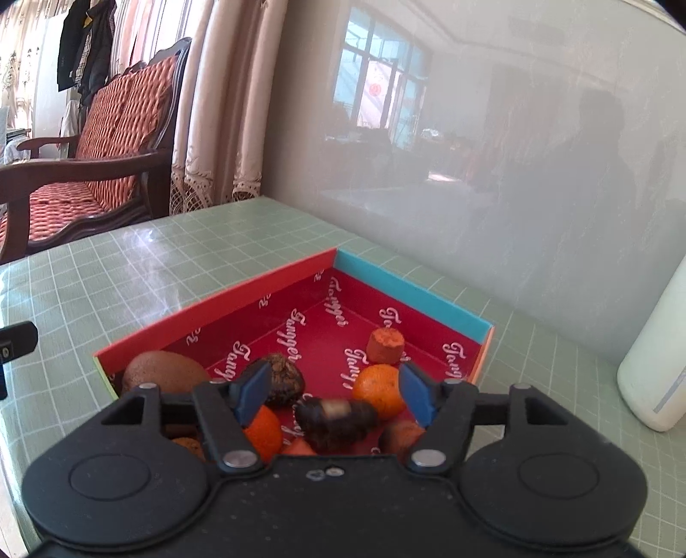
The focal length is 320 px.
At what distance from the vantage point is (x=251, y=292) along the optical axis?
0.226 metres

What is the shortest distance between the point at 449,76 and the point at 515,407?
0.464m

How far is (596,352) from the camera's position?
339 millimetres

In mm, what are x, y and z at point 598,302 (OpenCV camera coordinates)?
(354, 13, 324)

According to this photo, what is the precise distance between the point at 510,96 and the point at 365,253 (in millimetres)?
308

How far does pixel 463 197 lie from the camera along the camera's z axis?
1.358 ft

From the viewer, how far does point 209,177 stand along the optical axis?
57.0 cm

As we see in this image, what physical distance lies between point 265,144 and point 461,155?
0.414 meters

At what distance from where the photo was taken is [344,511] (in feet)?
0.144

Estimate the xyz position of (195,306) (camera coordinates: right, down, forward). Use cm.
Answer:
(-8.8, 0.9, 18.6)

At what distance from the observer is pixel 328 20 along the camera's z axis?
435 millimetres

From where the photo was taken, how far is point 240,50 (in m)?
0.468

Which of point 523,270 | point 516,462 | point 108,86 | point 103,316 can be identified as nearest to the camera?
point 516,462

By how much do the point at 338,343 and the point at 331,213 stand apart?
1.159 ft

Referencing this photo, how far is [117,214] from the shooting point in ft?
2.036

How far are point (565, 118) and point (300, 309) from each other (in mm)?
404

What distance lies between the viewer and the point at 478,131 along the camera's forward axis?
1.211ft

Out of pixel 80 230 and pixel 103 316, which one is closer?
pixel 103 316

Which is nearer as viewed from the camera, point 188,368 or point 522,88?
point 188,368

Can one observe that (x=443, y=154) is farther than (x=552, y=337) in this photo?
Yes

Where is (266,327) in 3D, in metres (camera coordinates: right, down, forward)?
(-0.058, 0.029, 0.257)

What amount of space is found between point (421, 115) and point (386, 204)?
15.5 centimetres

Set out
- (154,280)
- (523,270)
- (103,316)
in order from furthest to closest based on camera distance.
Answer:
(523,270) → (154,280) → (103,316)
